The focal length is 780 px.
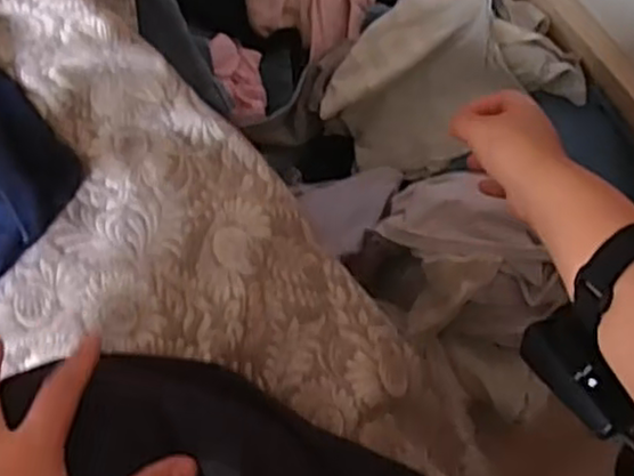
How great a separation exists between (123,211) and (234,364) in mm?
125

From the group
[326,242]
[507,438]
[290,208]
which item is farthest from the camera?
[507,438]

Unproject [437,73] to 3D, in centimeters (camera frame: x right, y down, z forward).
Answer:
(11.7, -16.1, 74.4)

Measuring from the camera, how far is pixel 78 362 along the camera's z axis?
16.72 inches

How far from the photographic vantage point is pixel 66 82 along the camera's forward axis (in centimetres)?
51.0

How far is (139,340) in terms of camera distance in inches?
20.11

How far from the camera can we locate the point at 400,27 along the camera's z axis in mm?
717

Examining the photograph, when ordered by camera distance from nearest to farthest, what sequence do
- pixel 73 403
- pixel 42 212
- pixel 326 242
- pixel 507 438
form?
pixel 73 403 → pixel 42 212 → pixel 326 242 → pixel 507 438

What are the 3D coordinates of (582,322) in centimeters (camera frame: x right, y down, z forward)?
(14.0, 4.3, 41.7)

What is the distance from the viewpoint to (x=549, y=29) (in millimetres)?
738

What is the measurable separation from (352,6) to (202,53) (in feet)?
0.540

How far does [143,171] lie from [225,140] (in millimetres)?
61

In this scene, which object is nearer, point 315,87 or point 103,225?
point 103,225

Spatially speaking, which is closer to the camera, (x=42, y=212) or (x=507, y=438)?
(x=42, y=212)

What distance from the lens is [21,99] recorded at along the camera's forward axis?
508 millimetres

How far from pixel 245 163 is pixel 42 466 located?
0.251 meters

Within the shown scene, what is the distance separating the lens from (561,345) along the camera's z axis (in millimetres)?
428

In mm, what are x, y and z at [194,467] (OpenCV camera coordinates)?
(-61, 112, 400)

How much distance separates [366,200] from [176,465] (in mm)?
410

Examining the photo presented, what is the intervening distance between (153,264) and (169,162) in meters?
0.071

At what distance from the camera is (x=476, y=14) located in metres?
0.702

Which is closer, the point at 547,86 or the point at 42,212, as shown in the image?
the point at 42,212

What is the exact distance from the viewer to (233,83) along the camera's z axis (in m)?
0.768
